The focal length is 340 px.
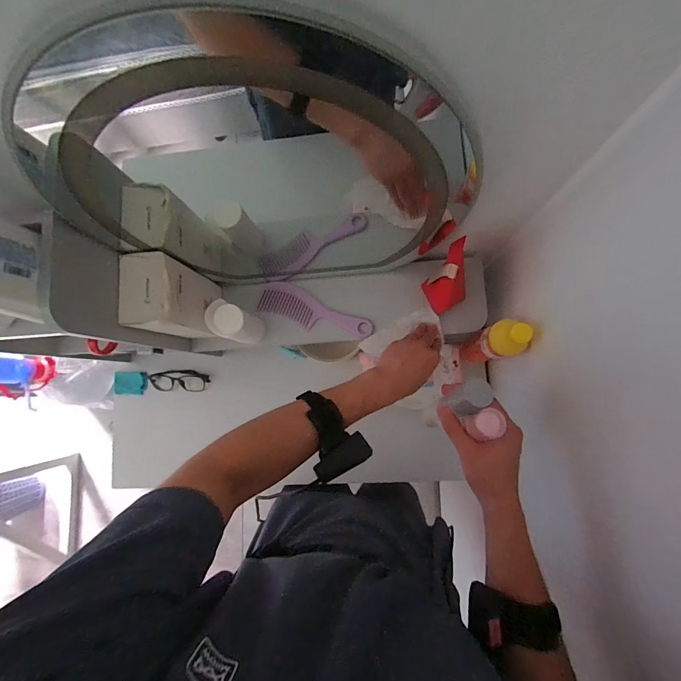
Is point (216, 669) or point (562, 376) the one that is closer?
point (216, 669)

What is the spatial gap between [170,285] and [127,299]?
0.185 ft

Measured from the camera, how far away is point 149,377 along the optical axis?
0.754m

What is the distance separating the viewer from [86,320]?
0.405 meters

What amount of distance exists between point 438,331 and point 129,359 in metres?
0.687

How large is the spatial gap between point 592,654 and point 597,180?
0.488m

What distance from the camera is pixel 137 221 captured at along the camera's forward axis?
1.513 feet

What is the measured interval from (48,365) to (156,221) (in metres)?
0.919

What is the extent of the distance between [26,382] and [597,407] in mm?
1429

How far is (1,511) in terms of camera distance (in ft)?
4.224

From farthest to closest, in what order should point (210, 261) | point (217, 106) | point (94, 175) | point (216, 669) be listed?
point (217, 106)
point (210, 261)
point (94, 175)
point (216, 669)

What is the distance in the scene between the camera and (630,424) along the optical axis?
1.127 feet

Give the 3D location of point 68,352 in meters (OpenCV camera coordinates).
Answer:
(-0.491, 0.021, 0.619)

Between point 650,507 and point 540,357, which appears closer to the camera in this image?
point 650,507

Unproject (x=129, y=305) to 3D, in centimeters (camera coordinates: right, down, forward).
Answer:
(-27.6, -4.6, 44.8)

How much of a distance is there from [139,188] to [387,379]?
1.387 ft

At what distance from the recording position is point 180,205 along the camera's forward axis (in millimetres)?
491

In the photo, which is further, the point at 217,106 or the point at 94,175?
the point at 217,106

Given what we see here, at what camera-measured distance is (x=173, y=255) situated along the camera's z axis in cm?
47.3

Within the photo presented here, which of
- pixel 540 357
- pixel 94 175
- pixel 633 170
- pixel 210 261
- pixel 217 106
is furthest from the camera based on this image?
pixel 217 106

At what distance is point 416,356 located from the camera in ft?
1.540

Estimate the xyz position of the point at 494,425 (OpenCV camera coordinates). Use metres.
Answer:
(0.158, 0.087, 0.351)

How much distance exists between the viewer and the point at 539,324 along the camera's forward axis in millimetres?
485
